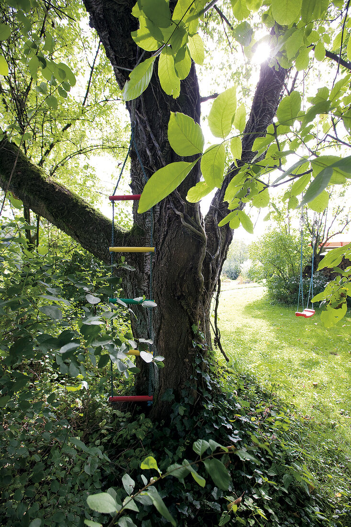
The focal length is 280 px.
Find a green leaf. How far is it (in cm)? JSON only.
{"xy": [163, 183], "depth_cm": 43.7}
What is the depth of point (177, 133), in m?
0.44
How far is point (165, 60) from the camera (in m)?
0.48
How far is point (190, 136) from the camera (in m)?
0.44
